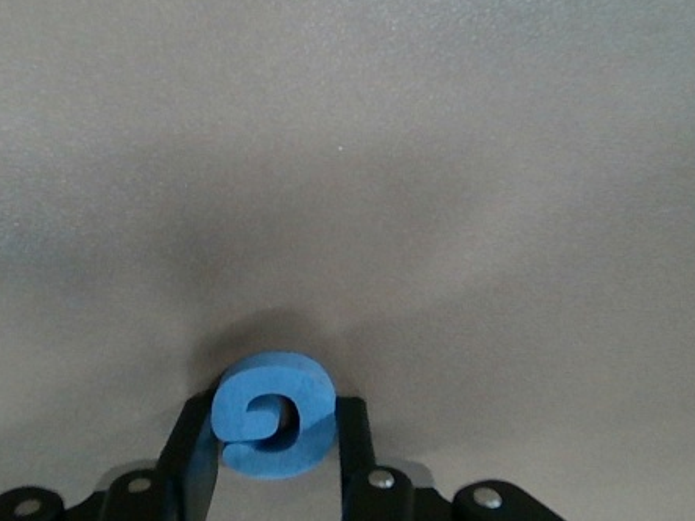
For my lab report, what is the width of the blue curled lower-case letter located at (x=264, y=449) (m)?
I'd put it at 0.030 m.
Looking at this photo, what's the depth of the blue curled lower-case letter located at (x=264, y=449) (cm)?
It's roughly 14.9 cm from the lens.
